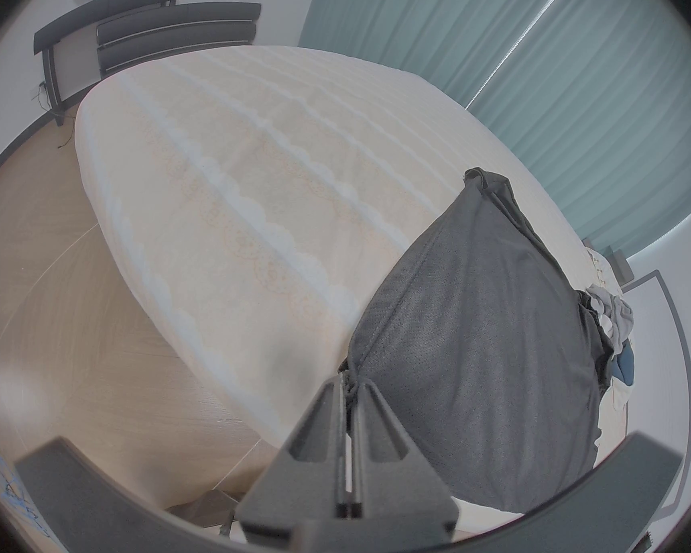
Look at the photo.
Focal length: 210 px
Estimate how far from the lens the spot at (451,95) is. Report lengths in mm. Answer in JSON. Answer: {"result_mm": 1033}
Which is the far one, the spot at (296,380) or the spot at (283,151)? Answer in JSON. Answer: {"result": "spot at (283,151)"}
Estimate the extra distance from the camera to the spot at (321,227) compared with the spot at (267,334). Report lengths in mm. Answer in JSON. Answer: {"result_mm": 39}
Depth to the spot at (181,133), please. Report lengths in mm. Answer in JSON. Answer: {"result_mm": 130}
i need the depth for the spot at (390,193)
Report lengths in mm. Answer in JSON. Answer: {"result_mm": 186}
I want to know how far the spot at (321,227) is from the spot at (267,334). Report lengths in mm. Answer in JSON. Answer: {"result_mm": 79}
